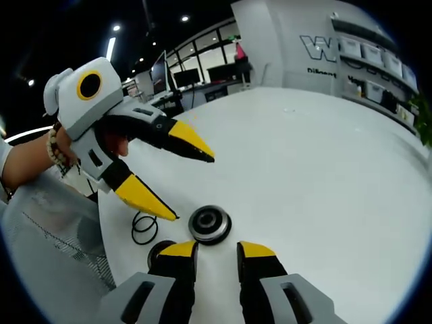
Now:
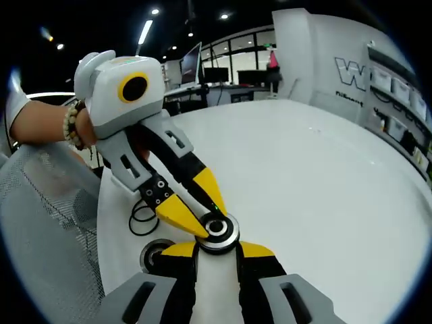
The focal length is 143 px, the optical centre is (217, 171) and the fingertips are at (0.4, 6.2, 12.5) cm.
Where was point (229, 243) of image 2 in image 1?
[220, 231]
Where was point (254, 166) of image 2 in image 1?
[235, 157]
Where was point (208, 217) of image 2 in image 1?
[198, 212]
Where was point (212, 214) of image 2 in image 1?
[201, 209]
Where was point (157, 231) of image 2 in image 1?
[158, 236]
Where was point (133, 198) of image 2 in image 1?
[132, 211]
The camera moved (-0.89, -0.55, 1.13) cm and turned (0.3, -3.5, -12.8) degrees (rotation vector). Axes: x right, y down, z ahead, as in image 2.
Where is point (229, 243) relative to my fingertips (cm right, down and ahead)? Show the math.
Same point in image 1: (220, 231)
Lens distortion: too large to triangulate
Depth by eye: about 11.1 cm
Right of the camera: about 1.0 cm
Down from the camera: about 6.1 cm
From the fingertips = (right, down, depth) - fingertips = (1.0, 6.1, 11.1) - (0.4, 6.2, 12.5) = (0.6, -0.1, -1.4) cm
Between the fingers? yes
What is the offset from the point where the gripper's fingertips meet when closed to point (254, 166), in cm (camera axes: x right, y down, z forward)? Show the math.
Same point in image 1: (235, 157)
Lens distortion: small
Without the rotation = (235, 157) rotated by (-0.3, 3.5, 12.8) degrees = (246, 163)
Shift in x = 246 - 254 = -8 px, too small to triangulate
Depth by eye: about 22.8 cm
Right of the camera = (x - centre x) * depth / focal length = (254 - 217) * 22.8 / 143 = 5.9 cm
Down from the camera = (y - centre y) * depth / focal length = (166 - 171) * 22.8 / 143 = -0.8 cm
From the fingertips = (right, down, depth) - fingertips = (5.9, -0.8, 22.8) - (0.4, 6.2, 12.5) = (5.5, -7.0, 10.3) cm
Between the fingers? no
